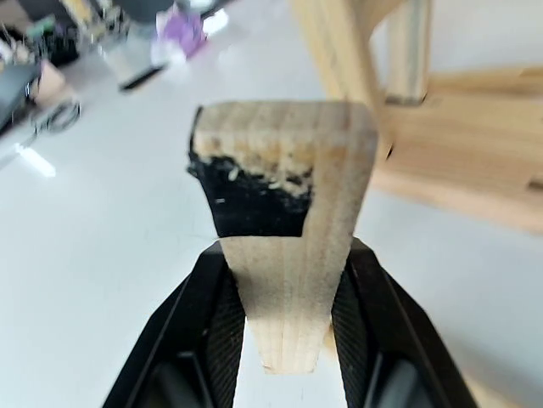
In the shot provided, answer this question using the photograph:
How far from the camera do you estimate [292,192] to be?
51mm

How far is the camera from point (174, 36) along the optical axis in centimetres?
55.6

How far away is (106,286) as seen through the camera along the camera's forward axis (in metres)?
0.243

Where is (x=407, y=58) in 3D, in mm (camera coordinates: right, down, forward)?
(115, -148, 235)

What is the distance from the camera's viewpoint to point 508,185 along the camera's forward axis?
185 mm

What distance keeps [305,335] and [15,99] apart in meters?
0.837

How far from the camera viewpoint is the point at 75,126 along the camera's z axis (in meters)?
0.498

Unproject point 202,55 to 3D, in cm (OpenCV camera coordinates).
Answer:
(-17.4, -36.5, 57.1)

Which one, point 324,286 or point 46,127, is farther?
point 46,127

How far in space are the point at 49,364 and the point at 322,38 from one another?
12.28 inches

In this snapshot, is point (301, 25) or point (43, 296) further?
point (43, 296)

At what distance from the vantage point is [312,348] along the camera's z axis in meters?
0.103

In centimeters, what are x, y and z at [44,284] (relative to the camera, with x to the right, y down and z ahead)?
(-24.2, 6.5, 26.3)

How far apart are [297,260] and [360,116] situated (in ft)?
0.113

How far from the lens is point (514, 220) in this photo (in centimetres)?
18.1

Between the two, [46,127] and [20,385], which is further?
[46,127]

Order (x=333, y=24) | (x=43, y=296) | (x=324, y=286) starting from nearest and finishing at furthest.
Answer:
(x=324, y=286)
(x=333, y=24)
(x=43, y=296)

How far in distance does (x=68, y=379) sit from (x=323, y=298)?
236mm

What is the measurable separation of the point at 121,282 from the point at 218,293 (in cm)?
22.7

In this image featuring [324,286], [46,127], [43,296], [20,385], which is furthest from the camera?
[46,127]

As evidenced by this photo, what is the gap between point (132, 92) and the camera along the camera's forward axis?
1.756 ft

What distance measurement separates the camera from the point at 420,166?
0.216m

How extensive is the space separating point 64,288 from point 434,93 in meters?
0.423
